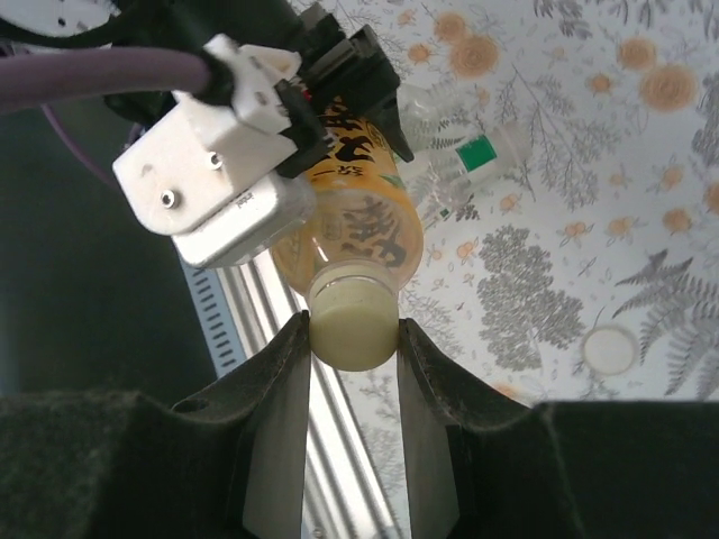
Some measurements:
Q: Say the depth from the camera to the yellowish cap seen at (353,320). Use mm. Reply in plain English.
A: Relative to the camera, the yellowish cap seen at (353,320) sits at a depth of 136 millimeters.
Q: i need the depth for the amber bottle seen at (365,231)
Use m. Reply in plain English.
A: From the viewpoint of this photo, the amber bottle seen at (365,231) is 0.165 meters away.
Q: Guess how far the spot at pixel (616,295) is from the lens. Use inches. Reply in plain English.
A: From the lens, the spot at pixel (616,295) is about 14.8 inches away.
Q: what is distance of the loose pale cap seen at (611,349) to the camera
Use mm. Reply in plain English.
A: The loose pale cap seen at (611,349) is at a depth of 373 millimeters.
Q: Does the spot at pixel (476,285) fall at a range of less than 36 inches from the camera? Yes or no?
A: yes
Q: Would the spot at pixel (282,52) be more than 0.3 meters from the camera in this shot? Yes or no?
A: no
